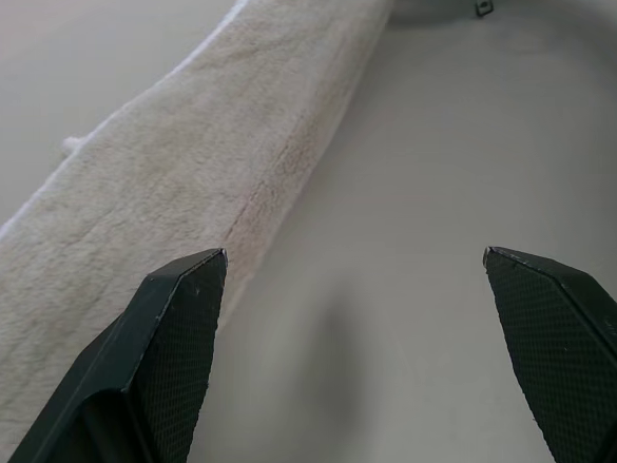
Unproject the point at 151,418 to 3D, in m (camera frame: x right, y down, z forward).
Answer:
(-0.023, 0.028, 0.062)

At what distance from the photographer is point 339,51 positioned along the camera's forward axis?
8.77 inches

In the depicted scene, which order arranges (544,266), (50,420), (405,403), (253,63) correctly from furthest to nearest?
(253,63) > (405,403) > (544,266) > (50,420)

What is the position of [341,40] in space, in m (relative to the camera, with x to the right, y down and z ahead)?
(0.018, -0.106, 0.228)

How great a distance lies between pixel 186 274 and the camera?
0.078m

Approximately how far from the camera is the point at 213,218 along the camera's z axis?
0.509 ft

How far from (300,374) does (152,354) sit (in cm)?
9.6

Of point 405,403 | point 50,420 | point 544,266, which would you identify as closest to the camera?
point 50,420

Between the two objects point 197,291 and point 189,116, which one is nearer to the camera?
point 197,291

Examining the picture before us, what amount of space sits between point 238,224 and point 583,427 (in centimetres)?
12.2

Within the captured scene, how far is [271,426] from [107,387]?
0.311 feet

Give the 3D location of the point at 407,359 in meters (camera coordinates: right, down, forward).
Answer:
(0.036, 0.047, 0.152)

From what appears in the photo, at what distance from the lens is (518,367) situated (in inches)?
3.46

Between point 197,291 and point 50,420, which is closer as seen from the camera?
point 50,420

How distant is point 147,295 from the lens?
0.071 meters

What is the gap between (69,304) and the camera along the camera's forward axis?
127 mm

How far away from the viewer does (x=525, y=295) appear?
0.277 ft

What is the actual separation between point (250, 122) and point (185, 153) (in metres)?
0.033

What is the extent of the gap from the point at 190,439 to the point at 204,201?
0.097 metres

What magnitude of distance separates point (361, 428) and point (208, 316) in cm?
7.9

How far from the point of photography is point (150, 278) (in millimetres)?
76

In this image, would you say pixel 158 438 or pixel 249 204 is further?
pixel 249 204

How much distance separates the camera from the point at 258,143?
0.179 meters
